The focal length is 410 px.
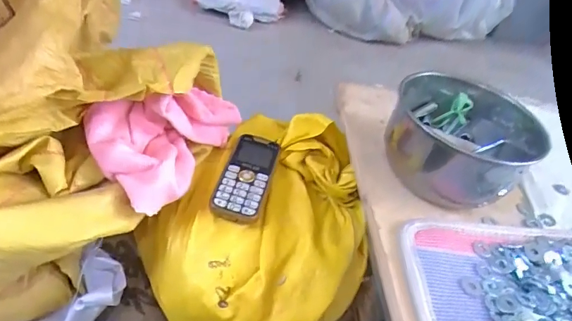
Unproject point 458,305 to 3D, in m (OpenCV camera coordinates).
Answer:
(0.153, 0.129, 0.367)

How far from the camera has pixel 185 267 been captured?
17.18 inches

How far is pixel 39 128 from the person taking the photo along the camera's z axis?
423 mm

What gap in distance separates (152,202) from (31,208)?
0.109 m

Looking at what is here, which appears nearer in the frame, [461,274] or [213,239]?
[461,274]

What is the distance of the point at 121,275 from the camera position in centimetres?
49.2

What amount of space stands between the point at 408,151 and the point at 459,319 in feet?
0.654

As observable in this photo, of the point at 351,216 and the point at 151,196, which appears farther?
the point at 351,216

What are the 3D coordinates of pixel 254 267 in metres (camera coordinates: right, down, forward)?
(-0.034, 0.115, 0.443)

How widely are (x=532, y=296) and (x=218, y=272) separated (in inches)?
11.94

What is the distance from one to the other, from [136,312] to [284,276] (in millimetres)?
201

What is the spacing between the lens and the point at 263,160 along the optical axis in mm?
525

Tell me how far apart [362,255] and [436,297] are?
0.150 metres

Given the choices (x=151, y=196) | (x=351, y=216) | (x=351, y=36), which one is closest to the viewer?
(x=151, y=196)

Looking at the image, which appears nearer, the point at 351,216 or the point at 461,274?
the point at 461,274

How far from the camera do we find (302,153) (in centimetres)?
55.2

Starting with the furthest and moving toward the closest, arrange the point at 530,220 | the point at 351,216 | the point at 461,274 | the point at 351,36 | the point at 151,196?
the point at 351,36
the point at 351,216
the point at 530,220
the point at 151,196
the point at 461,274

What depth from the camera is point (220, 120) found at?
1.772 ft

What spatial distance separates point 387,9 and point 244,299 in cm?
253.7

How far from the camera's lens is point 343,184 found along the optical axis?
53.1cm

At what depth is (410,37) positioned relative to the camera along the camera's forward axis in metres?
2.436

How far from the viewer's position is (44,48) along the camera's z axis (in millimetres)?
363

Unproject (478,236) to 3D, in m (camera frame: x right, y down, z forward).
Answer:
(0.202, 0.080, 0.433)
